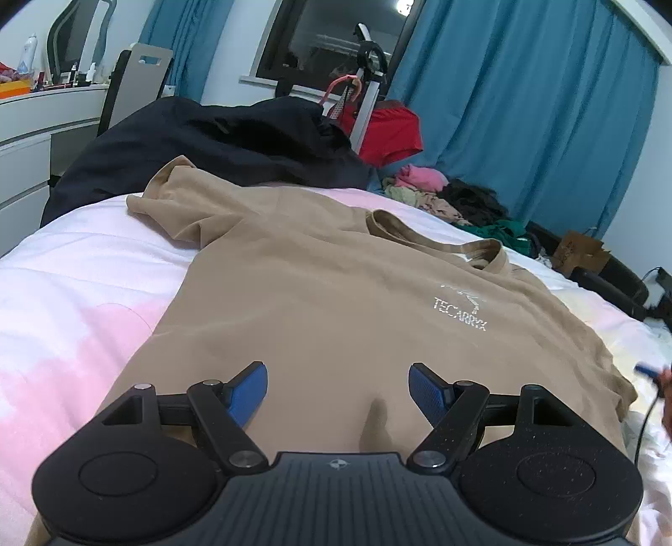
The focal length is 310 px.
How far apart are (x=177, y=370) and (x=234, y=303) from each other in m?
0.075

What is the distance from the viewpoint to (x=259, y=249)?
0.911 feet

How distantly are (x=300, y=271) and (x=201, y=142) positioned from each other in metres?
0.273

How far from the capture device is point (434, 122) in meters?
1.387

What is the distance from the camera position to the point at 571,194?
4.879ft

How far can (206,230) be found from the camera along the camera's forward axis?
0.882 ft

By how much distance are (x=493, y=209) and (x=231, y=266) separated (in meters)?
1.457

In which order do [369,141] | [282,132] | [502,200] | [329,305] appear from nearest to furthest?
[329,305] < [282,132] < [369,141] < [502,200]

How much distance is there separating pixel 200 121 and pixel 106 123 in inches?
36.84

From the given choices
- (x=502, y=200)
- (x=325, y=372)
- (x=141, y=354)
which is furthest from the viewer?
(x=502, y=200)

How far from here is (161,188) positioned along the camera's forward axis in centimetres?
33.0

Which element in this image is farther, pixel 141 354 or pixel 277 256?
pixel 277 256

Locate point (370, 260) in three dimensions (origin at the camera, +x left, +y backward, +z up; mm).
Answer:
(-31, -316, 35)

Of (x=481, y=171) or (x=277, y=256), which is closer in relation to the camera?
(x=277, y=256)

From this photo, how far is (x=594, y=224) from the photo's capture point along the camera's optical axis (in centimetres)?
156.5

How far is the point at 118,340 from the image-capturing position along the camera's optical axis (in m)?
0.158

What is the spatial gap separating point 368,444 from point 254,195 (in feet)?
1.119

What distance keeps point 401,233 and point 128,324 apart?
35.3 cm

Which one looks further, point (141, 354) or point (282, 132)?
point (282, 132)

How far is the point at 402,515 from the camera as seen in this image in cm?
4.4

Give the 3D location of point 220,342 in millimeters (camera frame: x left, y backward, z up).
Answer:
(76, -187, -30)

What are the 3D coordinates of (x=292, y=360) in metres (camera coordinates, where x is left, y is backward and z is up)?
(0.031, -0.196, -0.042)

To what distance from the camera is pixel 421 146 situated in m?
1.199
